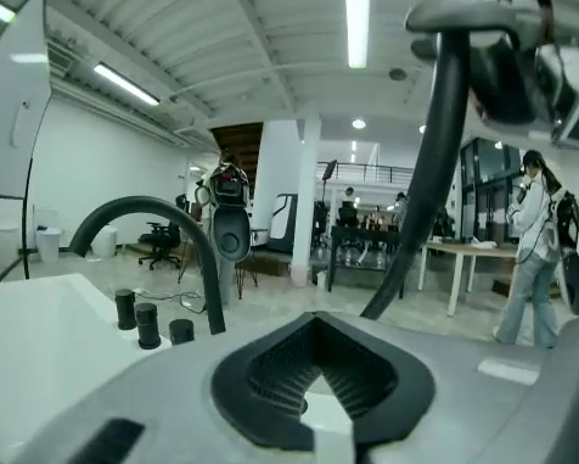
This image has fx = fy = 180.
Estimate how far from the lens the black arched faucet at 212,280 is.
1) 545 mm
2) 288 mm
2
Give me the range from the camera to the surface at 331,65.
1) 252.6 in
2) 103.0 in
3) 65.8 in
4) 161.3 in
3
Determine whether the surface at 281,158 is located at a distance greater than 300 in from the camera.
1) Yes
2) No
2
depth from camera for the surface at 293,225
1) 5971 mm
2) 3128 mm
2
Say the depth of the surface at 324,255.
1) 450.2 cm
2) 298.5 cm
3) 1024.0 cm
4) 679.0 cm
2
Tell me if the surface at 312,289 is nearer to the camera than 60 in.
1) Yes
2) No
2
